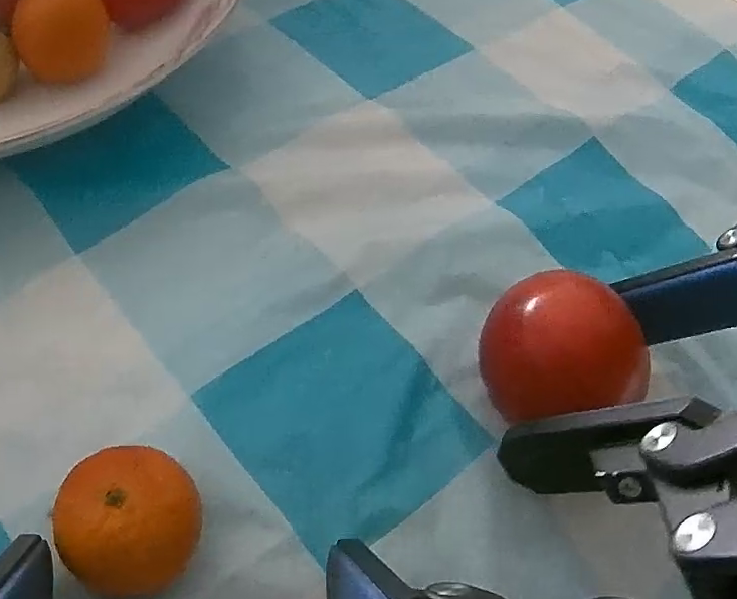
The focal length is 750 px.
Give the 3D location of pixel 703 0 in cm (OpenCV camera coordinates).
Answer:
(16.4, -14.1, 31.2)

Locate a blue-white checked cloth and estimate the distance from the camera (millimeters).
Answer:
(298, 185), 215 millimeters

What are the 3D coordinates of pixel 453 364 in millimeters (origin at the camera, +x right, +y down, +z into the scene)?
(22, 16, 189)

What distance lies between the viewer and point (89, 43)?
21.2cm

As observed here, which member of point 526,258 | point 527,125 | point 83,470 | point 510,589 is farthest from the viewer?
point 527,125

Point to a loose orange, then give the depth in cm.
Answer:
(129, 519), 13.2 cm

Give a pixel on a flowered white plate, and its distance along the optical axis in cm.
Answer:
(197, 34), 20.9 cm

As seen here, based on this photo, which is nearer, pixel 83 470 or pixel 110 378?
pixel 83 470

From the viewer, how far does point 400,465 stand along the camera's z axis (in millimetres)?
172

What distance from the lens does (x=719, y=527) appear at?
0.097 meters

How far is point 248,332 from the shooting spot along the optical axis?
0.609ft

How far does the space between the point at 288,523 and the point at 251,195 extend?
9.5 cm

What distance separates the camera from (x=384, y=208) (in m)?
0.214

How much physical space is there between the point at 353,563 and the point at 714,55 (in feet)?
0.879

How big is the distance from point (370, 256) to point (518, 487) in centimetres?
7.3

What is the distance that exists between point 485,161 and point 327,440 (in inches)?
4.16

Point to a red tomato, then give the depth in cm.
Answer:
(564, 343), 16.0 cm

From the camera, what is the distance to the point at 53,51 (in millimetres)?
206

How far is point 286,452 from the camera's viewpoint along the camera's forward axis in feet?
0.557

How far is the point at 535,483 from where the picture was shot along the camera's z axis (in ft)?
0.526

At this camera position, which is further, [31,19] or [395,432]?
[31,19]
